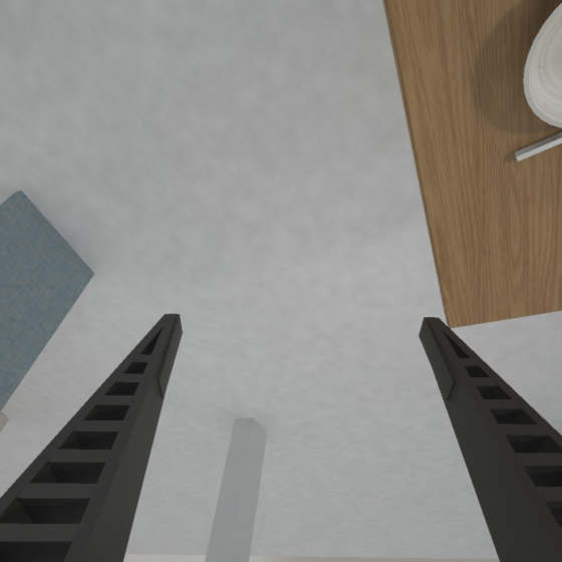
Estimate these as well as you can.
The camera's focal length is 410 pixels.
Which is nearest the camera out of point x=247, y=561 and point x=185, y=422? Tell me briefly.
Should be point x=247, y=561.
Looking at this photo, is point x=133, y=27 farther from the camera than point x=139, y=148?
No
I need to know which is nearer the camera, point x=93, y=220 or point x=418, y=470. Answer in a sentence.
It looks like point x=93, y=220 is nearer.
distance camera point x=292, y=453
Tell me briefly.
Roughly 2.60 metres.
